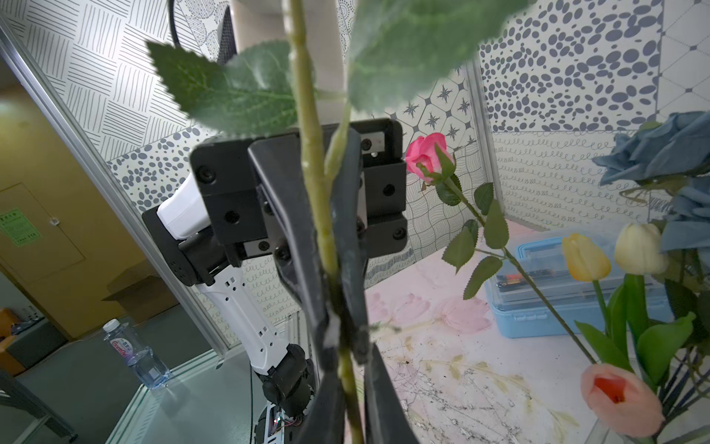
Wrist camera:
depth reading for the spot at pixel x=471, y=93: 76 centimetres
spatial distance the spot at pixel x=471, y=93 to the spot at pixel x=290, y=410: 91 centimetres
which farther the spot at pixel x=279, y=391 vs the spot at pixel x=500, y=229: The spot at pixel x=279, y=391
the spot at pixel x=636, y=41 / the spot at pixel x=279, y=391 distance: 84 centimetres
